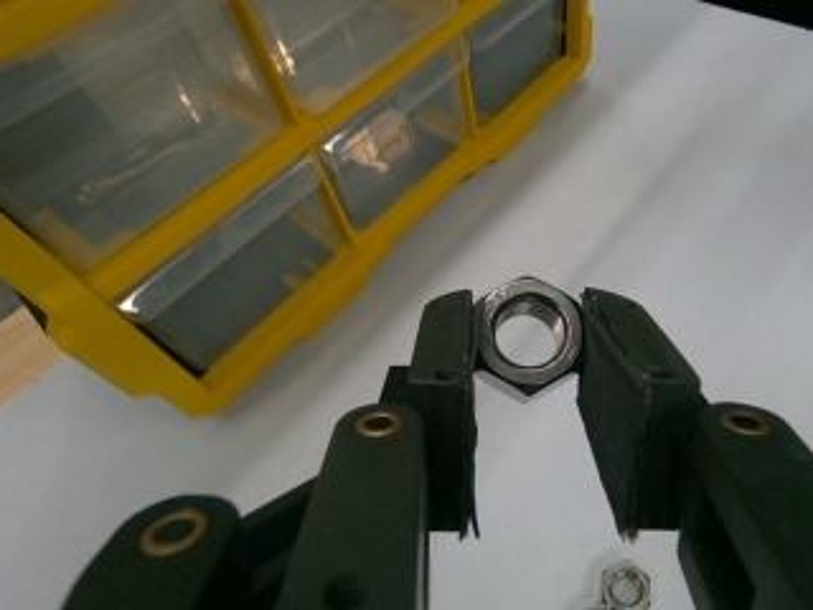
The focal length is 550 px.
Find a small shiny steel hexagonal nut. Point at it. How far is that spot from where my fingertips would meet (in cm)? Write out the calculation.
Where the fingertips would meet: at (518, 341), depth: about 11.4 cm
Small shiny steel hexagonal nut: at (524, 298), depth: about 9.7 cm
Ahead = object depth - fingertip depth = 9.7 - 11.4 = -1.7 cm
Right of the fingertips: about 0.0 cm
Down from the fingertips: about -0.9 cm
Total distance = sqrt(ahead^2 + right^2 + down^2) = sqrt((-1.7)^2 + 0.0^2 + (-0.9)^2) = 1.9 cm
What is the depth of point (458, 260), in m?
0.369
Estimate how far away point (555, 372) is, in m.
0.090
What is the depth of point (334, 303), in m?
0.348
